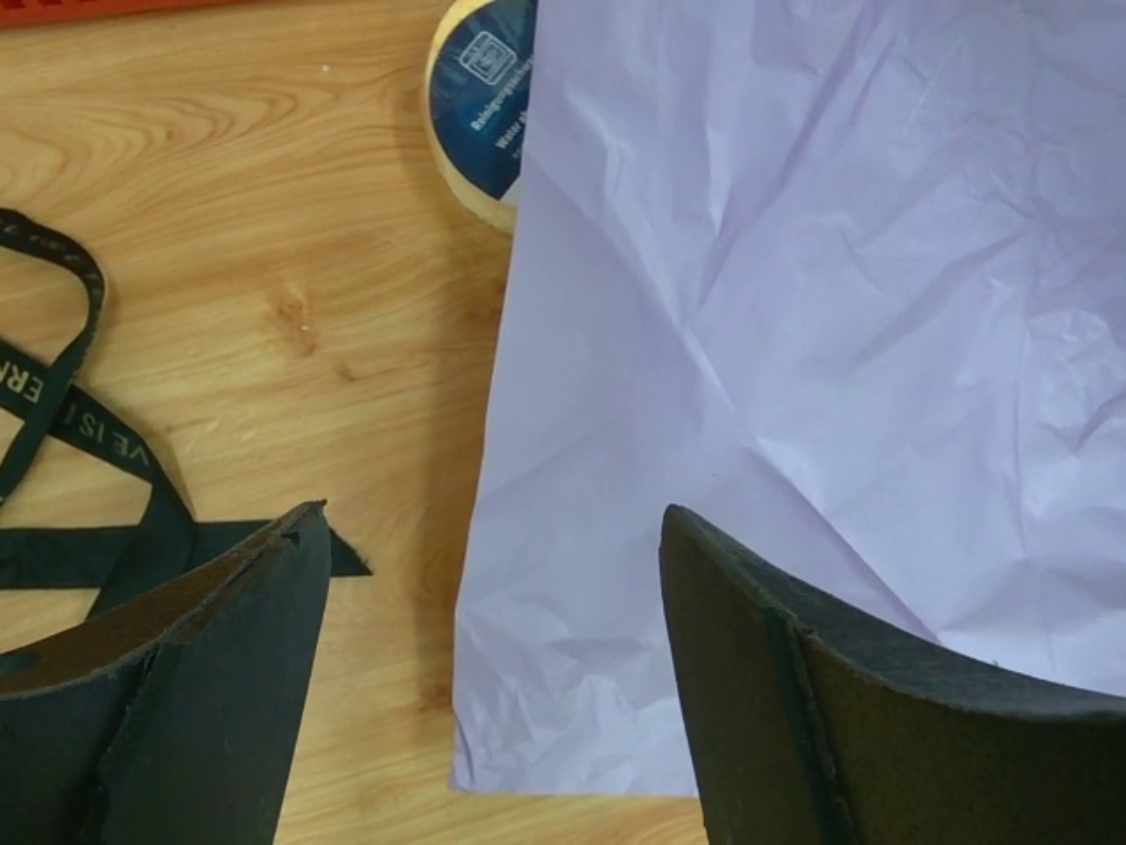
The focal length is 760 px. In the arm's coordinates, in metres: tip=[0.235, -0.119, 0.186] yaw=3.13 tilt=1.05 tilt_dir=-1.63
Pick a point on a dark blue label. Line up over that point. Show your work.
Dark blue label: at (482, 66)
Spot straight below the gripper: (452, 535)
Gap right in the picture ≈ 0.006 m
Gap up in the picture ≈ 0.186 m
Picture right, in the arm's axes = (cos(yaw), sin(yaw)) = (cos(3.13), sin(3.13)) = (-1.000, 0.012)
Picture up, in the arm's axes = (-sin(yaw), cos(yaw)) = (-0.012, -1.000)
Move = gap right × picture right + gap up × picture up = 0.006 × (-1.000, 0.012) + 0.186 × (-0.012, -1.000) = (-0.008, -0.186) m
Goal = tip + move = (0.235, -0.119) + (-0.008, -0.186) = (0.227, -0.305) m
Distance to move = √((-0.008)² + (-0.186)²) = 0.186 m
Lined up before moving (within 0.02 m)? 0.186 ≥ 0.02, so no
